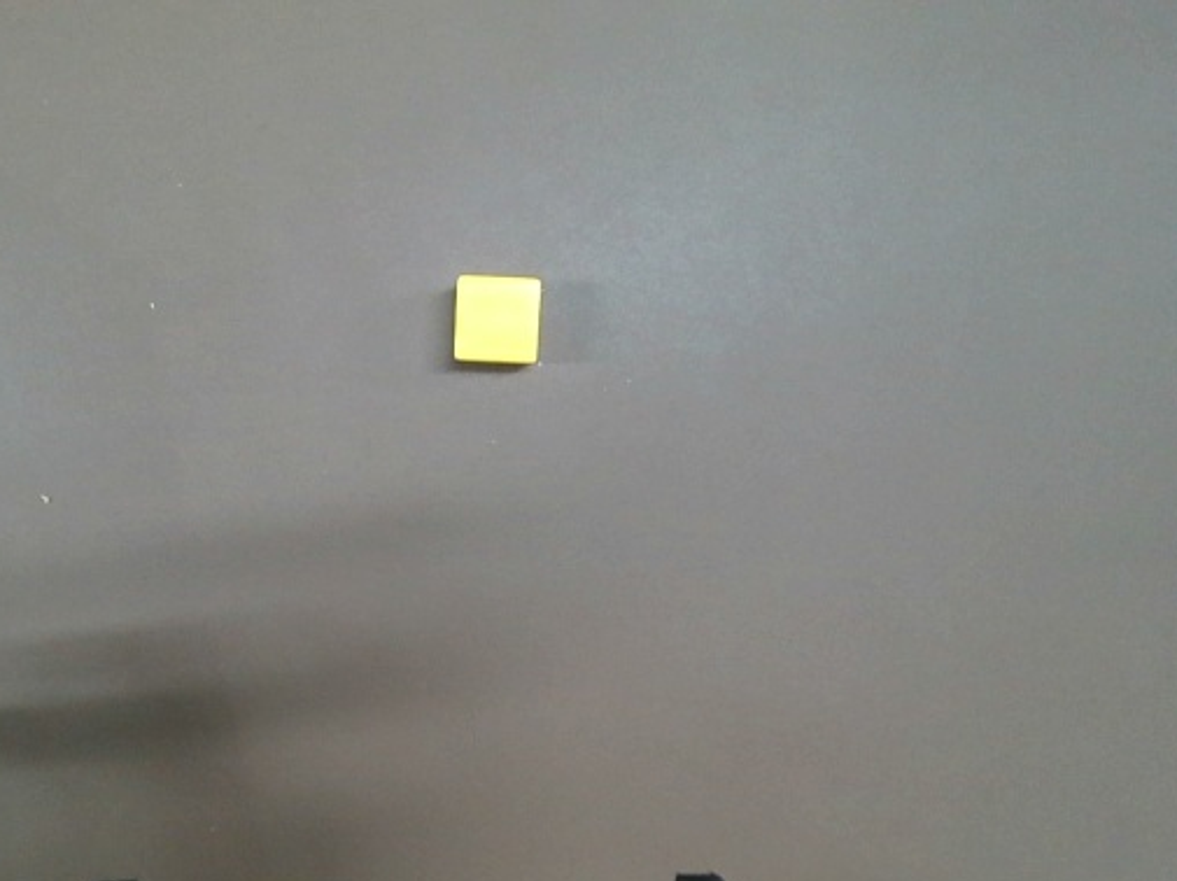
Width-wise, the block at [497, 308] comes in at 0.051 m.
